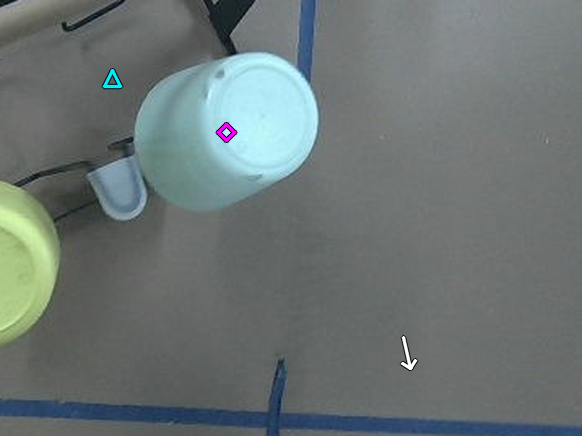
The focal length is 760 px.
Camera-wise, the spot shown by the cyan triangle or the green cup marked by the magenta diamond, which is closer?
The green cup marked by the magenta diamond
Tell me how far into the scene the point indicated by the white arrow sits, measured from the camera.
51.7 cm
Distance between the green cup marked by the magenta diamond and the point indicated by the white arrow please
25.4 cm
